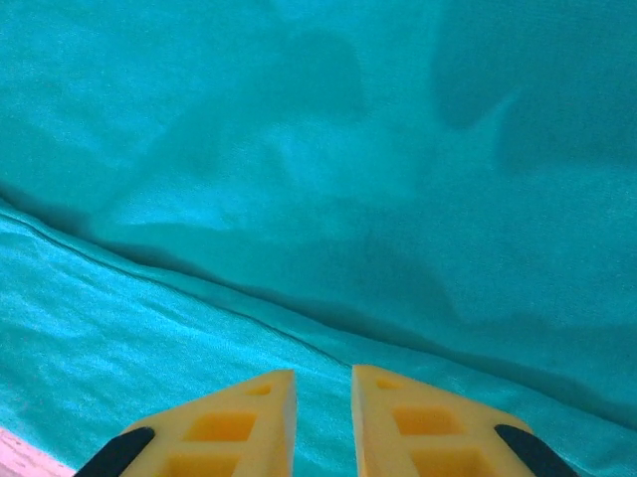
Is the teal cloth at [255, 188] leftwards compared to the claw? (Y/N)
Y
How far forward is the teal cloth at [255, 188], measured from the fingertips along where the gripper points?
4.6 cm
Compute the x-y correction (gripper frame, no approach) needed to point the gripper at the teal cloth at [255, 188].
left 2.1 cm, up 3.5 cm
